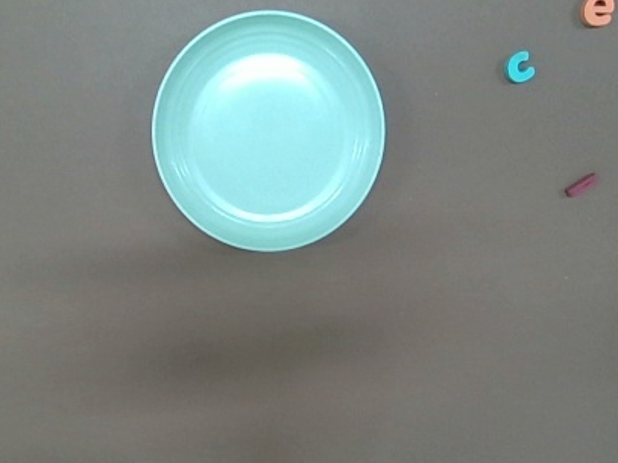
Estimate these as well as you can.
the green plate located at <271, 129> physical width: 198 mm
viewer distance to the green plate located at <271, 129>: 515 mm
